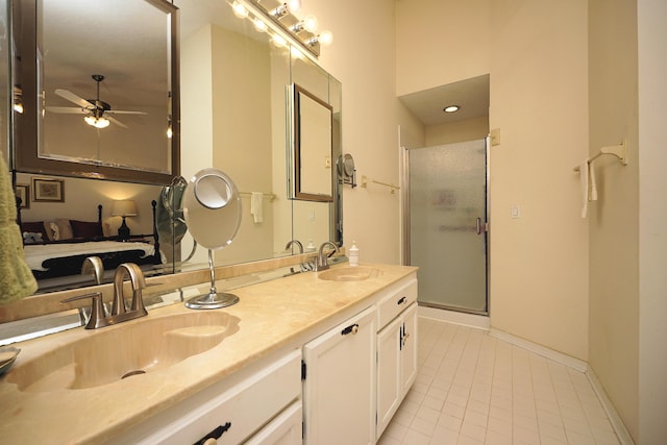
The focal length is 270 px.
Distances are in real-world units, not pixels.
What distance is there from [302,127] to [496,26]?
6.82ft

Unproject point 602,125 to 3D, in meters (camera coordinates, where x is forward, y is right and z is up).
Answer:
(1.61, 1.57, 0.57)

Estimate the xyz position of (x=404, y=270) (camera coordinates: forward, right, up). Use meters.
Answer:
(1.57, 0.41, -0.27)

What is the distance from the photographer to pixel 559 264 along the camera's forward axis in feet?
6.65

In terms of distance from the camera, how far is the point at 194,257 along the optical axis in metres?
1.07

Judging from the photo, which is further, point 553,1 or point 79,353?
point 553,1

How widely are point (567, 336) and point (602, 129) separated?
1.41 m

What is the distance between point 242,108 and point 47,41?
636 mm

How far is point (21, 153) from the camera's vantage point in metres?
0.71

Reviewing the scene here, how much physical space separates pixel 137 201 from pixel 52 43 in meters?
0.47

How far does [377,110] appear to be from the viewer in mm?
2527

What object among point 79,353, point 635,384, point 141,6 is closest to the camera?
point 79,353

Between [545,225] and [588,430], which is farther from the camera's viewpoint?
[545,225]

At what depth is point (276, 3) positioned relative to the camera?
4.74 feet

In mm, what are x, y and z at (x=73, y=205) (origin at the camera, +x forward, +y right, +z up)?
(786, -743, 48)

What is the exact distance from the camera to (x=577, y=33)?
74.7 inches

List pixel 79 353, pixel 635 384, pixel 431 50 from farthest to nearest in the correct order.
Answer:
pixel 431 50
pixel 635 384
pixel 79 353

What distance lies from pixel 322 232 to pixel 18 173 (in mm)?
1368

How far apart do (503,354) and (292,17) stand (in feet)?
8.92

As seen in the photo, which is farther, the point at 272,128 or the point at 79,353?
the point at 272,128

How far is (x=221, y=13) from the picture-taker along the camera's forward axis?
1189 millimetres

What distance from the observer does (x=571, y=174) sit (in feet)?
6.43

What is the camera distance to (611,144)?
148 cm
